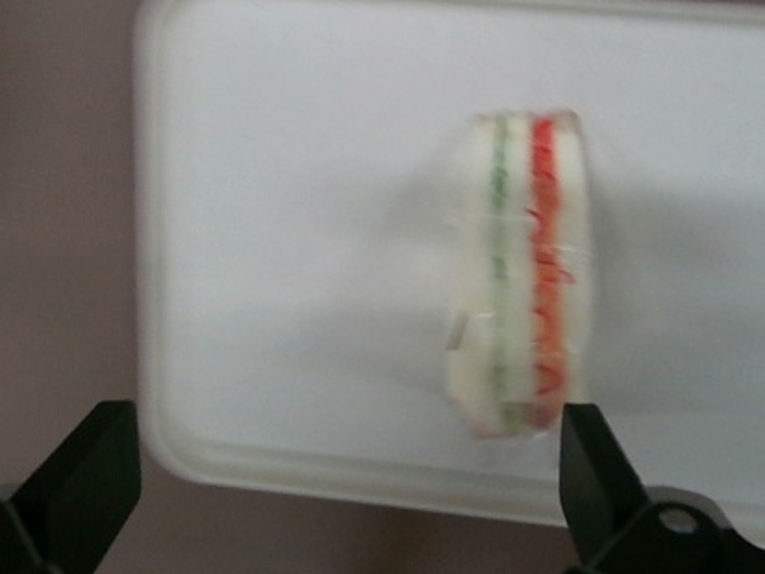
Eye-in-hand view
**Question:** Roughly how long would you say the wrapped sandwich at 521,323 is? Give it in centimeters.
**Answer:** 14.0 cm

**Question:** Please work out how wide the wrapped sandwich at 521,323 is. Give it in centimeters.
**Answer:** 5.7 cm

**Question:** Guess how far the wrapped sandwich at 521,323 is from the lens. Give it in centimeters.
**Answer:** 29.5 cm

